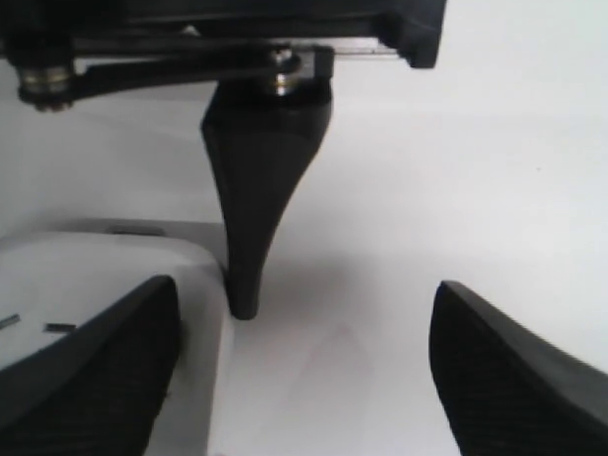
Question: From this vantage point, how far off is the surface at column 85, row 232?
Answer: 13.8 centimeters

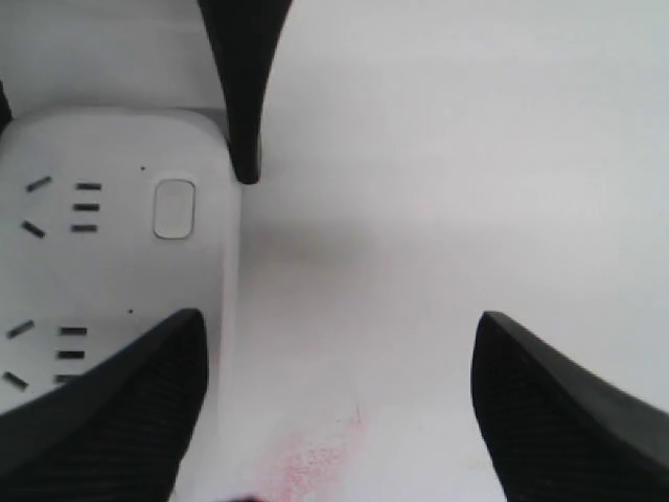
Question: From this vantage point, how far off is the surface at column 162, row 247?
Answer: 15.0 centimeters

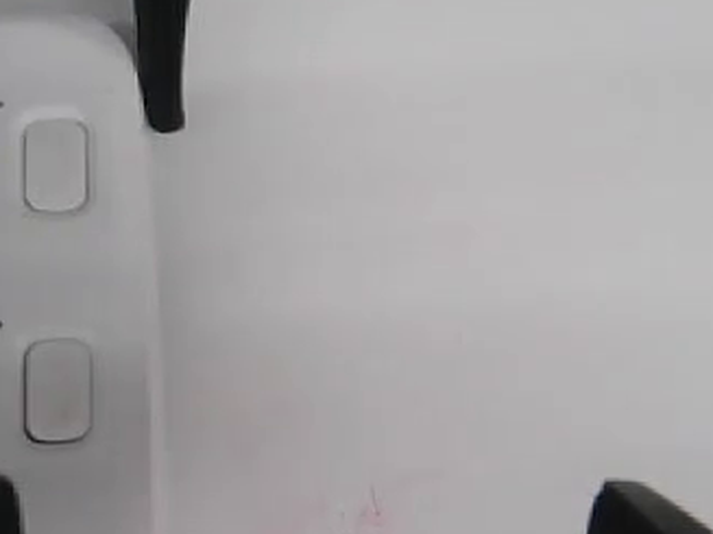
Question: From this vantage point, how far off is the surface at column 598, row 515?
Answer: 11.7 centimeters

